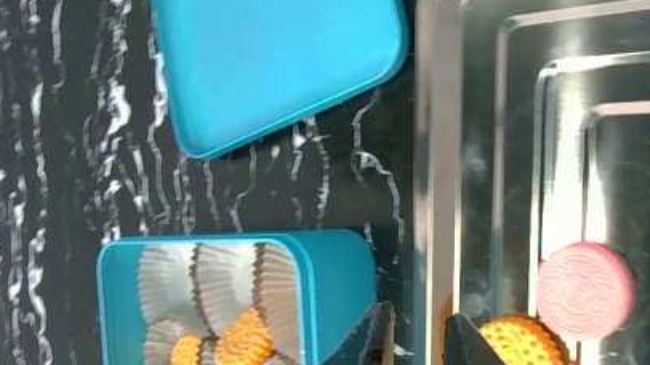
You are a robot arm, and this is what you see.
Prompt: If a printer prints this photo starting from its bottom edge, which of the pink cookie seen at (586, 293) or the orange cookie seen at (530, 349) gets printed first?
A. the orange cookie B. the pink cookie
Response: A

Prompt: If you cropped rows off the top of the photo one at a time, which of the pink cookie seen at (586, 293) or the orange cookie seen at (530, 349) would disappear first?
A. the orange cookie B. the pink cookie
Response: B

Prompt: Suppose the image is cut down the middle and the two halves trade places. Would the pink cookie seen at (586, 293) then sit in the left-hand half?
A. no B. yes
Response: B

